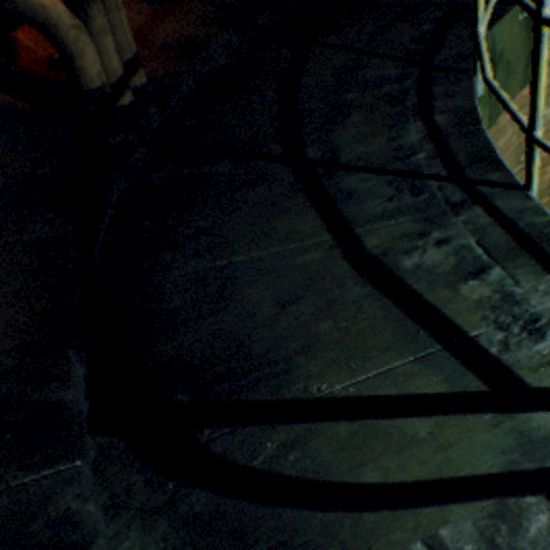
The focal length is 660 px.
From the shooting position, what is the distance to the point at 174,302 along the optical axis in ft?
9.17

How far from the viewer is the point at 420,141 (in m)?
3.58

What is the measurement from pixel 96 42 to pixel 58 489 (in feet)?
10.6

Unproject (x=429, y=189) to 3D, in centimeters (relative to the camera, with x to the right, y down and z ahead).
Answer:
(72, -37, 316)

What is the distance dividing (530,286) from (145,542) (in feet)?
5.31

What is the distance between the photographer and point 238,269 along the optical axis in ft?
9.54

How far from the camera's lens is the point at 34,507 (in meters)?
1.85

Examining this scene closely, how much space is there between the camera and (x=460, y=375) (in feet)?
6.97

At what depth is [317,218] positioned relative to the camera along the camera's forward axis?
10.3 feet

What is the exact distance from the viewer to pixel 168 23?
5875 mm

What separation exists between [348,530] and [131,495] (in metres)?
0.69

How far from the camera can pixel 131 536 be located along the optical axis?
6.04 ft

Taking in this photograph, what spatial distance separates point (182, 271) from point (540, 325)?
4.99ft

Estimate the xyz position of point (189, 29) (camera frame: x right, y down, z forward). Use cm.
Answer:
(-69, -192, 575)

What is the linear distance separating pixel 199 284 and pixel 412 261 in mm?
902

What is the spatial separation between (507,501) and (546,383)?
1.55 feet

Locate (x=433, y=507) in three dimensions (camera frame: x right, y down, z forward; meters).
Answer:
(0.44, 0.64, 1.73)

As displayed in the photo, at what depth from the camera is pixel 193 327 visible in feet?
8.61
